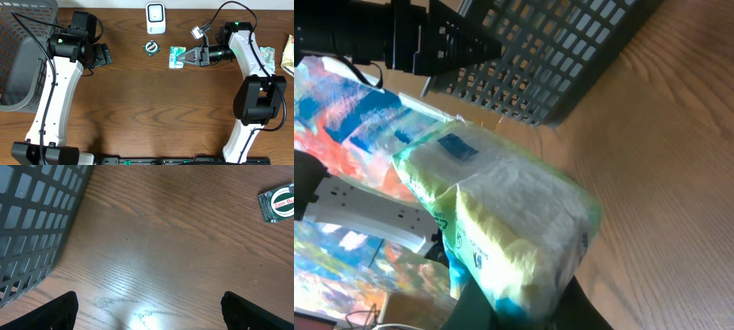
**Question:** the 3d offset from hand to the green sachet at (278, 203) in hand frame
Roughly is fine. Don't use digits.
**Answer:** right two hundred fifty-one millimetres / up twenty-four millimetres / forward two hundred twenty-four millimetres

